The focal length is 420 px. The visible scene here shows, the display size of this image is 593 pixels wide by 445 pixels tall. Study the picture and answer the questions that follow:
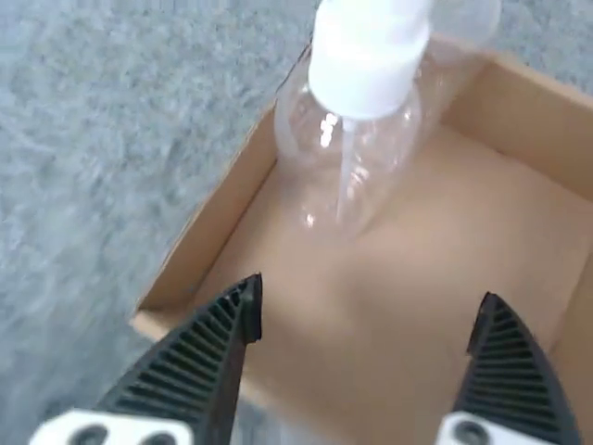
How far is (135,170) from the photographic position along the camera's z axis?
0.706 feet

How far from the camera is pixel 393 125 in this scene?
0.121 metres

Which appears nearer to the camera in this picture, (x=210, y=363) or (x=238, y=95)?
(x=210, y=363)

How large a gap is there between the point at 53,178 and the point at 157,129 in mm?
57

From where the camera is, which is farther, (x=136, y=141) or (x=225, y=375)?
(x=136, y=141)

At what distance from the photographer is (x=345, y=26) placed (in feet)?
0.290

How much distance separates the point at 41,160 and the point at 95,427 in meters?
0.186

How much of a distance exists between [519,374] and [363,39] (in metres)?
0.077

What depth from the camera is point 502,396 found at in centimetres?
8.4

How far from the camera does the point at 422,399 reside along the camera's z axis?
186mm

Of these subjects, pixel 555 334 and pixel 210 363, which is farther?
pixel 555 334

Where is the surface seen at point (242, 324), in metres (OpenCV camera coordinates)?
(-0.018, 0.027, 0.115)

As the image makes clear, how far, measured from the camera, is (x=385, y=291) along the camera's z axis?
0.200 meters

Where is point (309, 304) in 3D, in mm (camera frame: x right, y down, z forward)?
(2, 38, 196)

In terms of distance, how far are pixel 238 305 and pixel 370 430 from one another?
0.104 m

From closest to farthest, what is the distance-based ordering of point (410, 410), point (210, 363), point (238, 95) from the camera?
1. point (210, 363)
2. point (410, 410)
3. point (238, 95)

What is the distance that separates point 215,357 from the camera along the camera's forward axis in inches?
3.88

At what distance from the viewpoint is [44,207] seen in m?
0.207

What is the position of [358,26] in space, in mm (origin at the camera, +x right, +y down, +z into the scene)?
(11, -41, 87)

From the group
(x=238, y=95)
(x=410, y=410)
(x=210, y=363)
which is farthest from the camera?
(x=238, y=95)

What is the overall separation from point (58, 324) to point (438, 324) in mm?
175

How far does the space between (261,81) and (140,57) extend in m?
0.070

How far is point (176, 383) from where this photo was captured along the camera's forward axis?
87mm
